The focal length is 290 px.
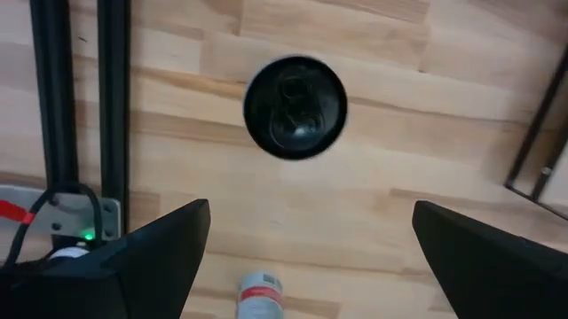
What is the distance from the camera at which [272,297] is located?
331 millimetres

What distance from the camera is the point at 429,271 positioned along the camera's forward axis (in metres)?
0.38

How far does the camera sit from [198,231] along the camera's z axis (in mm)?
96

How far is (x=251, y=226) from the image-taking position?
35.2cm

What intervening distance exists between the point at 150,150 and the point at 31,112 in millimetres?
125

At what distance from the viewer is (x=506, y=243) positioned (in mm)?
71

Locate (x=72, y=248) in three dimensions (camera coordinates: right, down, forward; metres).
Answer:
(-0.228, 0.091, 0.302)

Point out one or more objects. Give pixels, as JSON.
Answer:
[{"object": "black can", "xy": [295, 107]}]

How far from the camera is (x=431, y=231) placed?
0.10 meters

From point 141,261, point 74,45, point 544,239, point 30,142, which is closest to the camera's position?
point 141,261

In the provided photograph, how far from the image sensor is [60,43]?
0.888 ft

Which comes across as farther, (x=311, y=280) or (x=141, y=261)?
(x=311, y=280)

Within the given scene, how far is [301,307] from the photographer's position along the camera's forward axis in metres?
0.39

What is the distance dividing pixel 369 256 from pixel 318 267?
0.223 ft

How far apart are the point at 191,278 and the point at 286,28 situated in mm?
261

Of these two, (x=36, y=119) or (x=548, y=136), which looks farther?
(x=548, y=136)

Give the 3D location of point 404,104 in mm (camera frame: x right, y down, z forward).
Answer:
(129, -64, 315)

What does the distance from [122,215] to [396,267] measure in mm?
343
